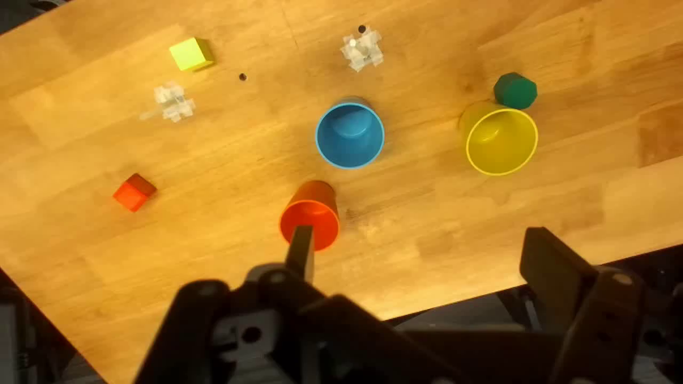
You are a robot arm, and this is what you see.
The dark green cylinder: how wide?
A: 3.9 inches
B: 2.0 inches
B
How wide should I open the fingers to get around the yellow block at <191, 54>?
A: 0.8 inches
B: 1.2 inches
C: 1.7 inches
C
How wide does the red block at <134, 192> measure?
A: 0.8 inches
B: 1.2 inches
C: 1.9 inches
C
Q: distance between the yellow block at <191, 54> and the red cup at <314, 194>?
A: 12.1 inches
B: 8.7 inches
B
